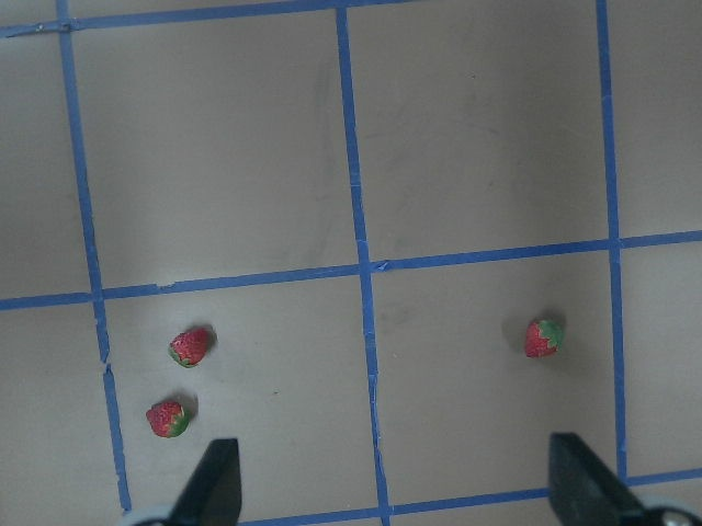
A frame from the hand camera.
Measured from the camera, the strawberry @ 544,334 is 45.6 cm away.
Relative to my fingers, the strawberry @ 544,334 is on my right.
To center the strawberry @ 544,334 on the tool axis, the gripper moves 15.6 cm to the right and 3.6 cm down.
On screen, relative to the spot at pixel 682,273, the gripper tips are lower.
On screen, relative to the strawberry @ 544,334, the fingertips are lower.
